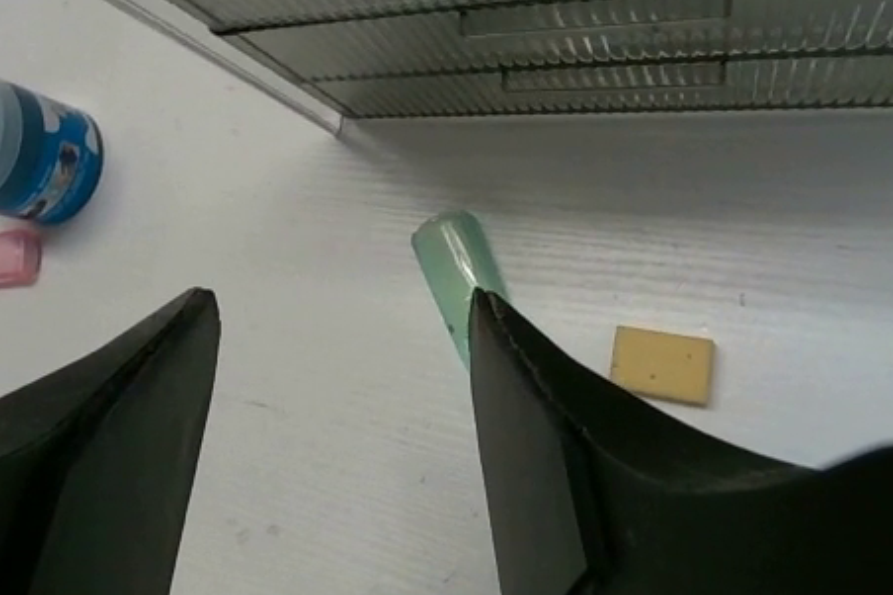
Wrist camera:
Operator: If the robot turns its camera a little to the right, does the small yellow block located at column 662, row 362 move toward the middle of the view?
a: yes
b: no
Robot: a
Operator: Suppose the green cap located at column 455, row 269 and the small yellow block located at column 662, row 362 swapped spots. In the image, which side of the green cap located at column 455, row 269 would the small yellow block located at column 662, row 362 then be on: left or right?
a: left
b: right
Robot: a
